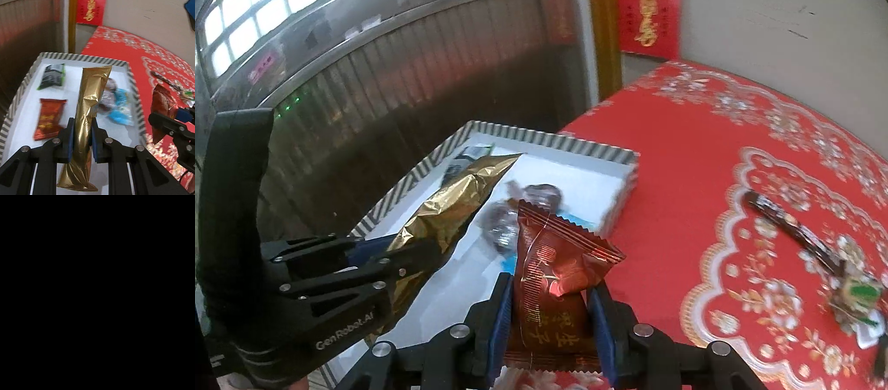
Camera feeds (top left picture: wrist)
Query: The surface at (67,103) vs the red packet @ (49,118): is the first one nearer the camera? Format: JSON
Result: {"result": false}
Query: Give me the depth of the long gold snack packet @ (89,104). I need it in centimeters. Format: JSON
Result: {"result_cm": 11.3}
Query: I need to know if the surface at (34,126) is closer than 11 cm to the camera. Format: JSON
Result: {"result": false}
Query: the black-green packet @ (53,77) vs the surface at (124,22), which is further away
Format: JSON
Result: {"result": "surface at (124,22)"}
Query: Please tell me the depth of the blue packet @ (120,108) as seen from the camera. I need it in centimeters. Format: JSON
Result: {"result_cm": 18.2}
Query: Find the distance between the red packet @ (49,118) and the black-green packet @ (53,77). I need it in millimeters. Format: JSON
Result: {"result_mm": 85}
